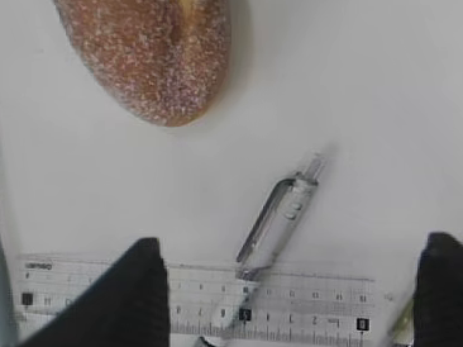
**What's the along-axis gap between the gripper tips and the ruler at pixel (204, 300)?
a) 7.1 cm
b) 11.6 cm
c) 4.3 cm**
b) 11.6 cm

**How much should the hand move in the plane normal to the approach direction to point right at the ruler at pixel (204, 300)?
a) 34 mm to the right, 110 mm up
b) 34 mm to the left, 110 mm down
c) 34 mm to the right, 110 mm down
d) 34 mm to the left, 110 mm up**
b) 34 mm to the left, 110 mm down

